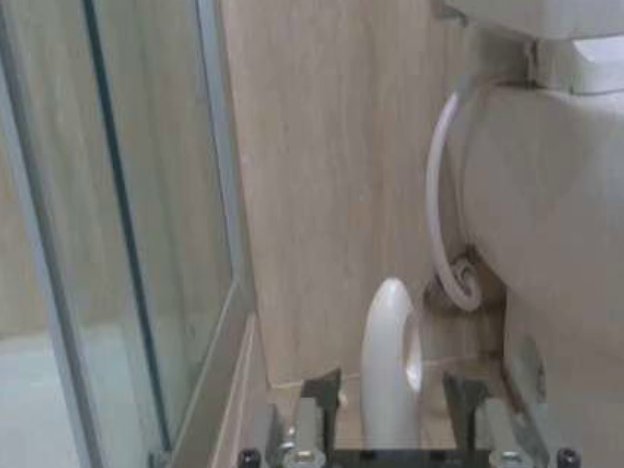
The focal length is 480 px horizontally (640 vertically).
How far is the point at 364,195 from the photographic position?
2.554 feet

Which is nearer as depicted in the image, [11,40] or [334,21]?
[11,40]

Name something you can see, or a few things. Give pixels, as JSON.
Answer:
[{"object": "toilet brush", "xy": [391, 363]}]

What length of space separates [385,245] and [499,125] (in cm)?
30.2

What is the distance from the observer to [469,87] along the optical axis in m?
0.570

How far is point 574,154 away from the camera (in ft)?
1.303

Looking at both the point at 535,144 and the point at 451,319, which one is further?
the point at 451,319

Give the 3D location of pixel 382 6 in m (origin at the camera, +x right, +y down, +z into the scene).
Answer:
(0.107, -0.261, 0.727)

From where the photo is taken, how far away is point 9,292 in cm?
84.4

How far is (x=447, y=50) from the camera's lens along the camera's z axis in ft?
2.450

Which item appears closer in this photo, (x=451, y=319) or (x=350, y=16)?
(x=350, y=16)

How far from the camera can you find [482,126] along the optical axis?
56.6cm

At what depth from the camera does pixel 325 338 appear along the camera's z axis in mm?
816

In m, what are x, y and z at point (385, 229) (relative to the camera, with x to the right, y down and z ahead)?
(0.121, -0.005, 0.788)

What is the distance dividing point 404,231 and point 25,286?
2.028ft

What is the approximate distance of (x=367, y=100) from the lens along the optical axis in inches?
29.57

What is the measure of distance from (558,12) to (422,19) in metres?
0.484

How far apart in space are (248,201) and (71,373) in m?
0.419
